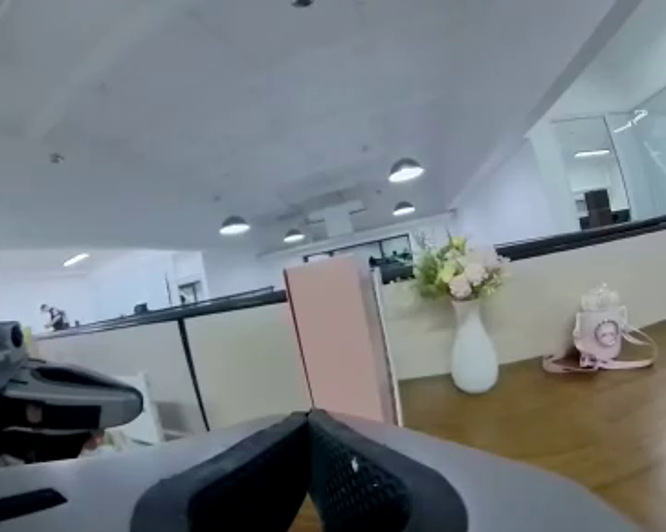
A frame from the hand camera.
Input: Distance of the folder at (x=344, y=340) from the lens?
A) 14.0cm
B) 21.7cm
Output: B
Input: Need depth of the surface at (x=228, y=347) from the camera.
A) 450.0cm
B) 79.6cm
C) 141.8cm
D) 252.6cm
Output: B
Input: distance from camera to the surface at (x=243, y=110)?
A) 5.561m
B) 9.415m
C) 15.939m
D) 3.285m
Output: D
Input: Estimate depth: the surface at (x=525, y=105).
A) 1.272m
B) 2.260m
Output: B
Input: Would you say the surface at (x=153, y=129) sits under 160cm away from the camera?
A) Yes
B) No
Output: B
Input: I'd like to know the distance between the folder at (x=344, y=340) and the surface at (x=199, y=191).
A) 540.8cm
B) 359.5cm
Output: A
